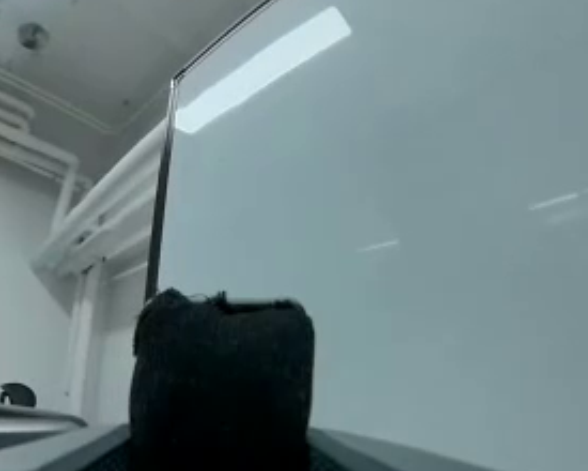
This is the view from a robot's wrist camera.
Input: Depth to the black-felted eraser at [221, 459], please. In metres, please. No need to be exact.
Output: about 0.08 m
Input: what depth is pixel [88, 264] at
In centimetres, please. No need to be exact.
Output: about 197 cm
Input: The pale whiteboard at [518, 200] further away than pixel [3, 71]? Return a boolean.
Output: false
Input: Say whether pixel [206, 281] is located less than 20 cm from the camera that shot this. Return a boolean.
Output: false
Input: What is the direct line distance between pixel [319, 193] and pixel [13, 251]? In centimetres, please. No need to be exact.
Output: about 275 cm
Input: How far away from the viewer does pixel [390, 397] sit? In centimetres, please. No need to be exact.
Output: about 18 cm
